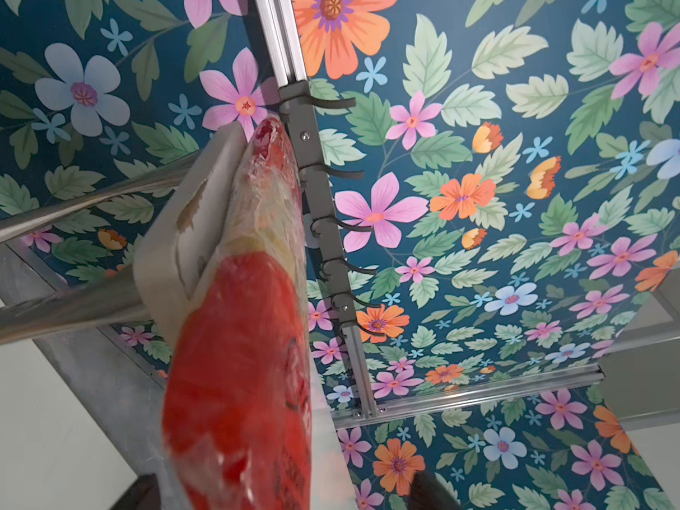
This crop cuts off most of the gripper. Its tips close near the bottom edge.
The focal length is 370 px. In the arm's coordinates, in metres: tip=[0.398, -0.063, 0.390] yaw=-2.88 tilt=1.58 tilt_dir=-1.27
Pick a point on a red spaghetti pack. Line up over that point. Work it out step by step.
Red spaghetti pack: pixel (238, 399)
Spot straight below the gripper: (282, 499)
Offset right in the picture: about -0.028 m
Offset up in the picture: about 0.003 m
Picture right, in the arm's axes = (cos(yaw), sin(yaw)) = (cos(-2.88), sin(-2.88)) = (-0.966, -0.259)
Picture up, in the arm's axes = (-sin(yaw), cos(yaw)) = (0.259, -0.966)
Move = offset right * picture right + offset up * picture up = -0.028 * (-0.966, -0.259) + 0.003 * (0.259, -0.966) = (0.028, 0.004) m
Target = tip + move = (0.398, -0.063) + (0.028, 0.004) = (0.426, -0.059) m
Distance to move = sqrt(0.028^2 + 0.004^2) = 0.028 m
Already lined up (within 0.02 m)? 0.028 >= 0.02, so no
